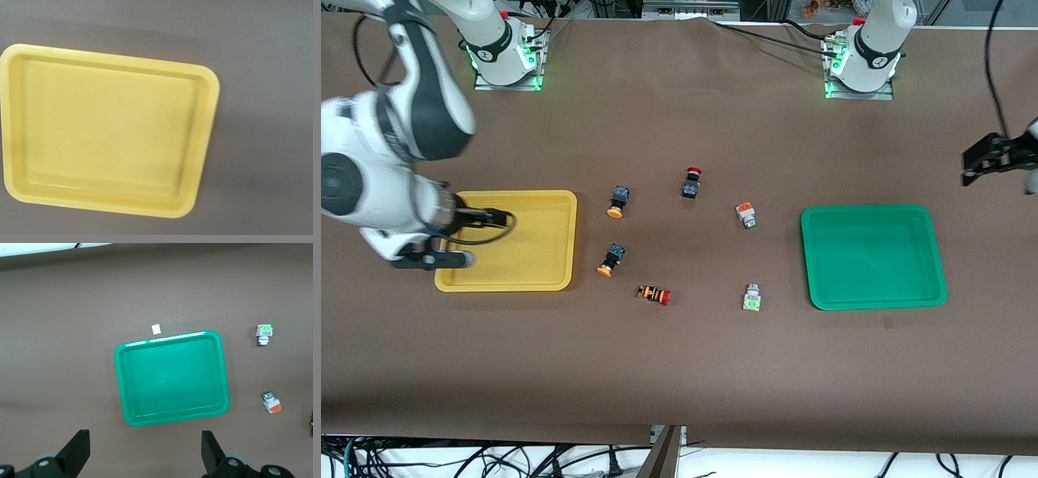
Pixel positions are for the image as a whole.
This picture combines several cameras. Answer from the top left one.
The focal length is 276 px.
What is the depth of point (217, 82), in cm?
41.8
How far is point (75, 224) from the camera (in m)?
0.534
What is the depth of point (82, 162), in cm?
49.0
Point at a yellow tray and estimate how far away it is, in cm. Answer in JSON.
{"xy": [109, 130], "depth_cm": 47.0}
